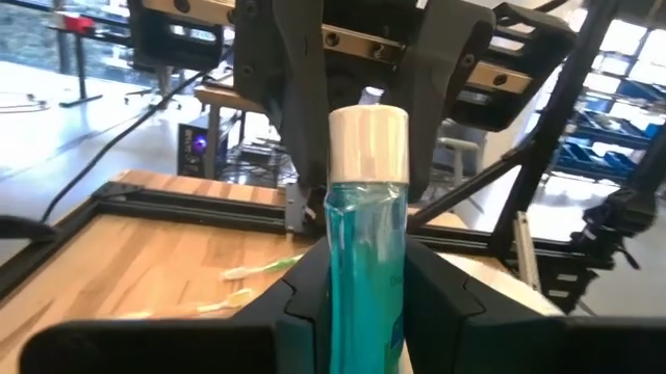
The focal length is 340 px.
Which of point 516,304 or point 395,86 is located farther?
point 395,86

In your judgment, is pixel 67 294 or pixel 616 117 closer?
pixel 67 294

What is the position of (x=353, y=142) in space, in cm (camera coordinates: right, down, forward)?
(0.5, -1.2, 8.5)

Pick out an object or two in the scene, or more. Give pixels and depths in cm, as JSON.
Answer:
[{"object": "white cap", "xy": [368, 140], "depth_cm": 8.4}]

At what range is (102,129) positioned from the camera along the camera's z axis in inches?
123.34

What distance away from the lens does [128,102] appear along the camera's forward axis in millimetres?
3927

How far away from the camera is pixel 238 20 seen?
12.8cm

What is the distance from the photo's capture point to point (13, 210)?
6.042ft

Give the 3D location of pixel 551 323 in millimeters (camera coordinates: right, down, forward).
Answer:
(26, 16, 40)

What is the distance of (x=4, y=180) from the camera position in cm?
208.3

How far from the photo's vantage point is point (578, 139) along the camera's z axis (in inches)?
171.86

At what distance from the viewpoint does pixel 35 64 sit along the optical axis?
3.75 meters

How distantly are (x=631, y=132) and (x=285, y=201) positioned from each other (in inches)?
208.77

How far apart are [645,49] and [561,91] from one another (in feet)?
16.79

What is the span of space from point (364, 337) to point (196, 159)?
7.631 feet

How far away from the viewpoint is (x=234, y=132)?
8.812ft

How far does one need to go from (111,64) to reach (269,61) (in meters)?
4.58

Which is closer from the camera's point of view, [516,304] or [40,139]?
[516,304]
